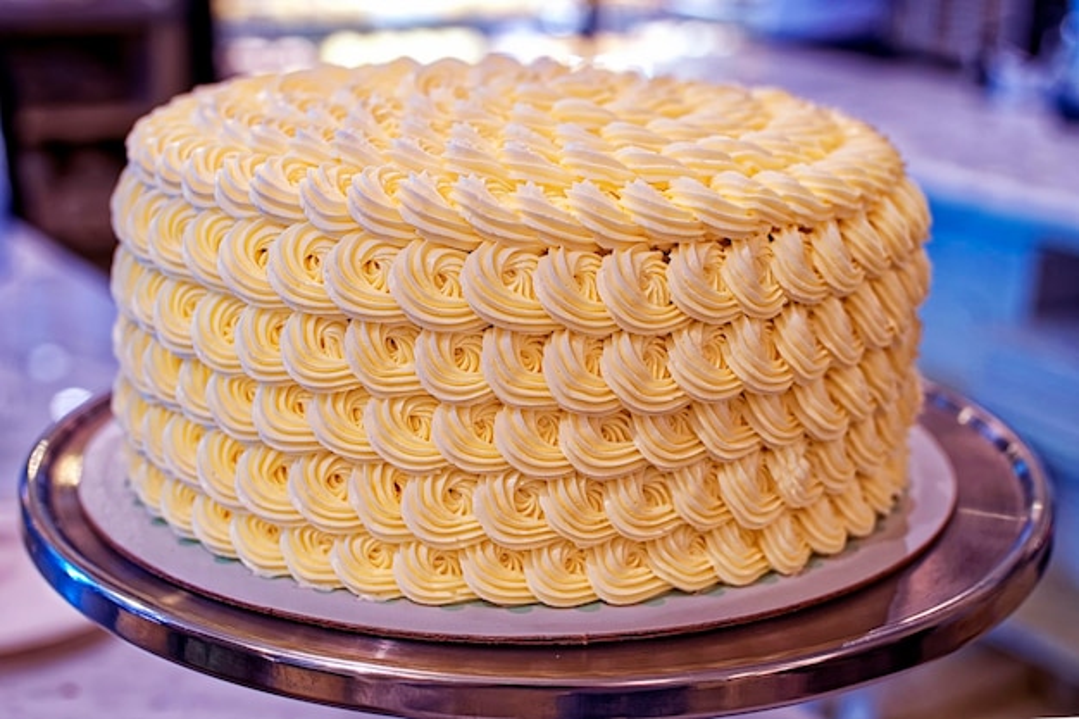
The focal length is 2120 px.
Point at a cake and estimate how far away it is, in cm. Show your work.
Location: (512, 326)
Edge pixels: (119, 319), (912, 340)
Size in pixels = √((912 - 119)² + (340 - 319)²) = 793 px
Actual size ≈ 23.5 cm
Distance from the camera = focal length · actual size / size in pixels = 2120 · 23.5 / 793 = 62.8 cm
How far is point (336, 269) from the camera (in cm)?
60.7
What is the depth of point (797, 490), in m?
0.648
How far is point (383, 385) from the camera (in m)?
0.611
